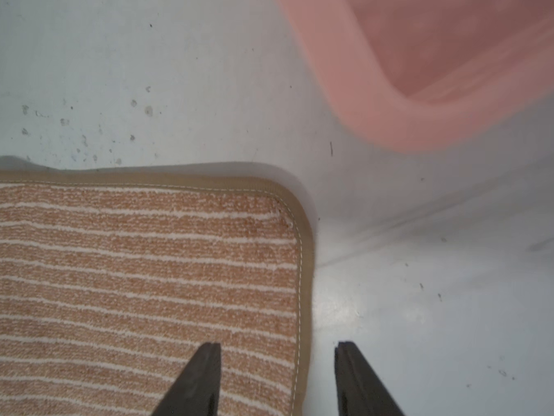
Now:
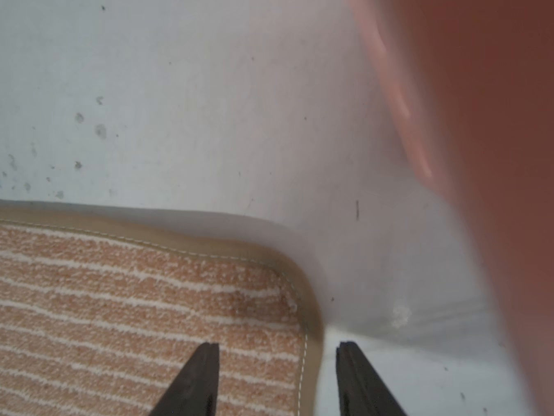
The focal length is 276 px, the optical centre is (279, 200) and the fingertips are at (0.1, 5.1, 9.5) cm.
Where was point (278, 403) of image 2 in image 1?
[284, 306]
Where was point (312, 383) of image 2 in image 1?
[308, 285]
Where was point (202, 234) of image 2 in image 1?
[222, 175]
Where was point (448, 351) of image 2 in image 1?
[406, 249]
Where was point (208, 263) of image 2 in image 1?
[227, 196]
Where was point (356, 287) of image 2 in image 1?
[337, 208]
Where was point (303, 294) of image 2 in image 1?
[297, 214]
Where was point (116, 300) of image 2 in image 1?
[160, 237]
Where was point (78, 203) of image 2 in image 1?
[131, 166]
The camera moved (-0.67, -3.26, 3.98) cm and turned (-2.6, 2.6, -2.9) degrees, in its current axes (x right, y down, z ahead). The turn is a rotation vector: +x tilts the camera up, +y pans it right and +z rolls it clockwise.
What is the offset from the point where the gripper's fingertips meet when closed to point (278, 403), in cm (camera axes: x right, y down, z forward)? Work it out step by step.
Same point in image 1: (284, 306)
Lens distortion: small
Corrected for the turn = (284, 306) rotated by (2.6, -2.6, 2.9) degrees = (267, 292)
Disparity in y = 292 - 403 = -111 px
Pixels from centre = 292 - 200 = 92 px
Depth = (focal length * move down - pixels from centre * move ahead) / disparity = (276 * (-3.26) - 92 * 3.98) / (-111) = (-899.76 - 366.16) / (-111) = -1265.92 / (-111) = 11.4 cm
Right of the camera ≈ 0.0 cm
Down from the camera ≈ 7.8 cm
From the fingertips = (right, down, depth) - fingertips = (0.0, 7.8, 11.4) - (0.1, 5.1, 9.5) = (-0.1, 2.7, 1.9) cm
If I closed now, would that point be between the fingertips? no
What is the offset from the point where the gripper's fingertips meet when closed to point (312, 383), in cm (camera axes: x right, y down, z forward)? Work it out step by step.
Same point in image 1: (308, 285)
Lens distortion: small
Corrected for the turn = (308, 285) rotated by (2.6, -2.6, 2.9) degrees = (291, 272)
Disparity in y = 272 - 383 = -111 px
Pixels from centre = 272 - 200 = 72 px
Depth = (focal length * move down - pixels from centre * move ahead) / disparity = (276 * (-3.26) - 72 * 3.98) / (-111) = (-899.76 - 286.56) / (-111) = -1186.32 / (-111) = 10.7 cm
Right of the camera ≈ 1.3 cm
Down from the camera ≈ 6.6 cm
From the fingertips = (right, down, depth) - fingertips = (1.3, 6.6, 10.7) - (0.1, 5.1, 9.5) = (1.2, 1.5, 1.2) cm
If I closed now, would that point be between the fingertips? no
